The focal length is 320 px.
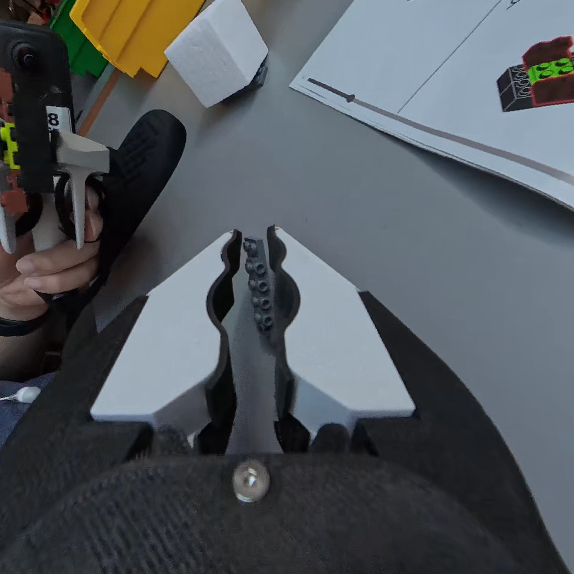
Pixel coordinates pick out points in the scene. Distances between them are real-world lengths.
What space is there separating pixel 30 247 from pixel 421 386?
0.829 ft

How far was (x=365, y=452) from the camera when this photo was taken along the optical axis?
0.215 ft

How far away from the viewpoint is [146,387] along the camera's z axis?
2.68 inches

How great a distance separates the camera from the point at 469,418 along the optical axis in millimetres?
69

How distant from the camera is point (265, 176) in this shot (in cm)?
19.8

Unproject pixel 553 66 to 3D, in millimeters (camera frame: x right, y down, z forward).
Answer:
(89, -75, 111)

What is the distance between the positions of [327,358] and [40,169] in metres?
0.12

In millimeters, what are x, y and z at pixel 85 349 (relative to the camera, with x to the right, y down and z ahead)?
(-49, 15, 74)

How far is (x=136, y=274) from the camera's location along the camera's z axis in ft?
0.87

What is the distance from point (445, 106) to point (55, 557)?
0.17 m

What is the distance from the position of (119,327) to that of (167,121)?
278mm

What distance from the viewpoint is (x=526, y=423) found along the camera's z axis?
0.10 m

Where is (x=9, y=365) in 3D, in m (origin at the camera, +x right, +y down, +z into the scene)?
(-0.289, 0.081, 0.310)

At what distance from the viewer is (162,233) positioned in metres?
0.26

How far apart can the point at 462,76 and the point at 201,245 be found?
17.0 centimetres

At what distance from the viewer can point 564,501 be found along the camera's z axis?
0.307 ft

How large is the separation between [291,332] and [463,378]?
64mm

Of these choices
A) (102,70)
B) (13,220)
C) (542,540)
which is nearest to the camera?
(542,540)

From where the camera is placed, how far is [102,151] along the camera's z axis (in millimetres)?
152

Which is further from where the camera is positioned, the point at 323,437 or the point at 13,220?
the point at 13,220

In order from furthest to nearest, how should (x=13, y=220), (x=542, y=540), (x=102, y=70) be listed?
(x=102, y=70) → (x=13, y=220) → (x=542, y=540)
